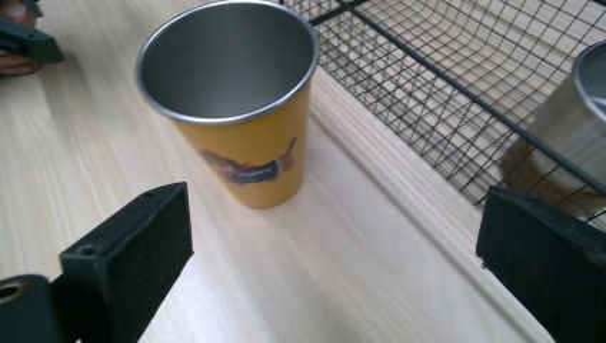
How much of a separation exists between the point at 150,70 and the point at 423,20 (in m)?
0.29

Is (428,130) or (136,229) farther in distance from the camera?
(428,130)

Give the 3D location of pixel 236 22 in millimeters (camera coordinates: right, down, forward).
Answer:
(-37, -83, 172)

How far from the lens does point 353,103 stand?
273 millimetres

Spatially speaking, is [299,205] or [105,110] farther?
[105,110]

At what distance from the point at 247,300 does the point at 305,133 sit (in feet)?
0.36

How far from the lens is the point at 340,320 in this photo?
18.6 centimetres

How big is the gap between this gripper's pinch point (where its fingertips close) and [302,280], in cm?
10.8

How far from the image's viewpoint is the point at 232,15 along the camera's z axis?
6.66 inches

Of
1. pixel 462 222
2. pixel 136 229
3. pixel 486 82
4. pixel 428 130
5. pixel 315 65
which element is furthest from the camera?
pixel 486 82

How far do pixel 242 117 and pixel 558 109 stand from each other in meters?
0.17

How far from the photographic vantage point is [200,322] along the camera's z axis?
18.9 centimetres

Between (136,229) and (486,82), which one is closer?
(136,229)

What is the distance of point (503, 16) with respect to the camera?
32.4 centimetres

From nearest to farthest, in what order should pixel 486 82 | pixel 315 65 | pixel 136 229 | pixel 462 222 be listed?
pixel 136 229 < pixel 315 65 < pixel 462 222 < pixel 486 82

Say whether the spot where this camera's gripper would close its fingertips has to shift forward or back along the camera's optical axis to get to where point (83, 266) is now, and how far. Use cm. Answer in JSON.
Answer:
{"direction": "back", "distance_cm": 5.8}

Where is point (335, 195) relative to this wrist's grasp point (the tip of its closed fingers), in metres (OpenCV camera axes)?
(0.015, 0.011, 0.116)

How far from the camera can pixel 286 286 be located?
0.20 m

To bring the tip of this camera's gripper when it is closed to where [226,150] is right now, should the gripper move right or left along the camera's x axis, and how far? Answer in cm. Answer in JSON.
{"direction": "left", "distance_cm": 4.5}

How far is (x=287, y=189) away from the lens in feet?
0.69

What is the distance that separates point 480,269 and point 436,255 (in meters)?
0.03

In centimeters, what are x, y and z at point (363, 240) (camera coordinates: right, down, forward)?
(4.1, 4.7, 21.0)

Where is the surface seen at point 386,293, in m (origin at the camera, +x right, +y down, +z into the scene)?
(0.052, 0.076, 0.192)

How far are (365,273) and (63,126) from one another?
28.6 cm

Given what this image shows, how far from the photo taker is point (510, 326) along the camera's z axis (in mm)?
179

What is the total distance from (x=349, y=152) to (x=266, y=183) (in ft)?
0.28

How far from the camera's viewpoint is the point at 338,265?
203mm
